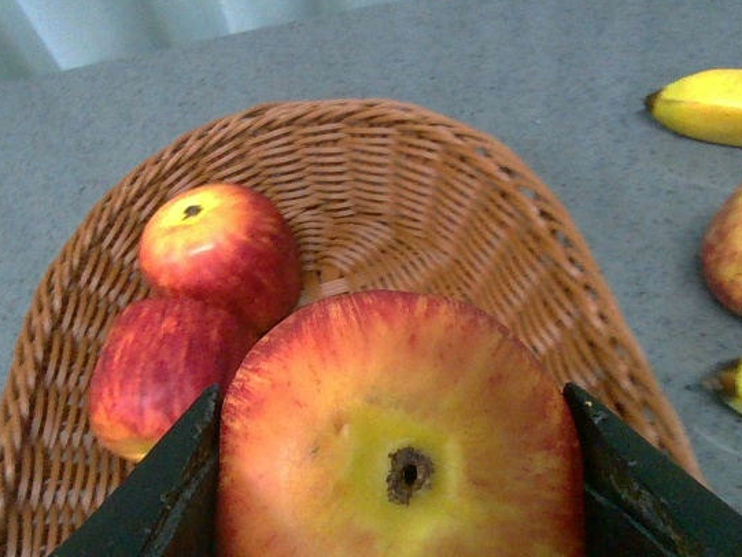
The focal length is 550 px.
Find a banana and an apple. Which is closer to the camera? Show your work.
Banana: pixel (719, 106), depth ~ 29.5 cm
Apple: pixel (402, 463), depth ~ 7.8 cm
Depths: 7.8 < 29.5
Answer: apple
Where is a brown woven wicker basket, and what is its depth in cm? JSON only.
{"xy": [398, 196], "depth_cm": 29.0}
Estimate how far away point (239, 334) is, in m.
0.222
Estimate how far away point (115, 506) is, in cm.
6.9
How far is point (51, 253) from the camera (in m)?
0.356
